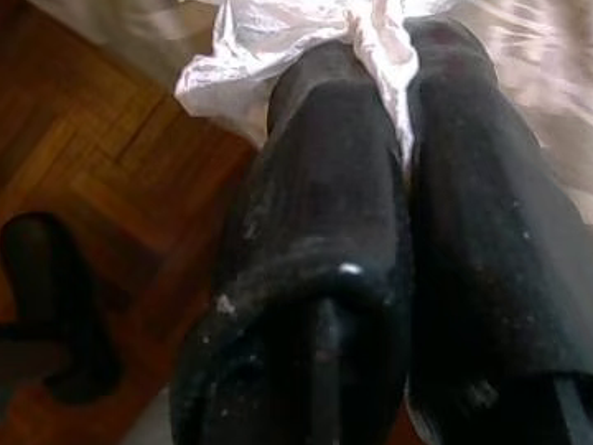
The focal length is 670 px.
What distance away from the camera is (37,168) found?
2.413 ft

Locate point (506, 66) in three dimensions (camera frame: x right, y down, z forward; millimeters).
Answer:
(78, -58, 233)

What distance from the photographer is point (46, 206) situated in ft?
2.430

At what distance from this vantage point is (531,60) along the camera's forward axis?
23.2 centimetres

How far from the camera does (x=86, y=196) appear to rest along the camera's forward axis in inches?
28.88

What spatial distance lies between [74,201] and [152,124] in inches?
4.68

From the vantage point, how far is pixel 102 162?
0.726 meters

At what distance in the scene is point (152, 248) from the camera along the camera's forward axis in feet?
2.405

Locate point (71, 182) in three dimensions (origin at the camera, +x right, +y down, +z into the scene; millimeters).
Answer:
(-240, -46, 733)

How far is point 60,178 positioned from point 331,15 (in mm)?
692

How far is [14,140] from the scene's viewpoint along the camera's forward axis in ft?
2.408

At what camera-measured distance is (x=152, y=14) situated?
259 mm

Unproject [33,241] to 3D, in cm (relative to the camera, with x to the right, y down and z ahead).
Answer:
(-27.4, 1.7, 72.6)

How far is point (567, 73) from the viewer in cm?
23.1

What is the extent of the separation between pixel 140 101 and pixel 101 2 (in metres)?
0.455

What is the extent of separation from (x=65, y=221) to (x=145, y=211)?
0.088 meters
